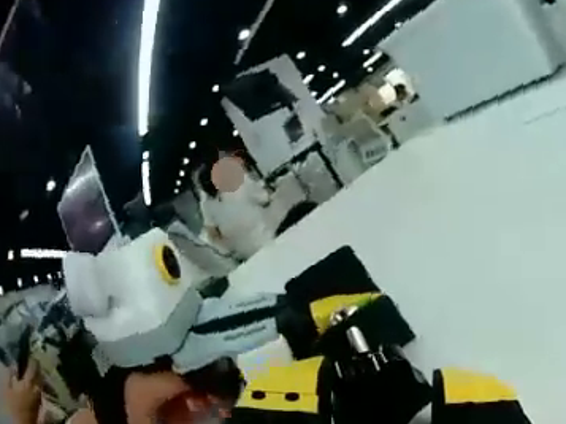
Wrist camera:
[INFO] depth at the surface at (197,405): 17.3 centimetres
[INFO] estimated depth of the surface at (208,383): 18.5 centimetres
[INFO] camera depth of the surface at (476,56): 60.9 centimetres
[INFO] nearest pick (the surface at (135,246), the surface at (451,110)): the surface at (135,246)
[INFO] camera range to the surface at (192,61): 408.1 centimetres
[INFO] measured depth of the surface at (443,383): 8.0 centimetres
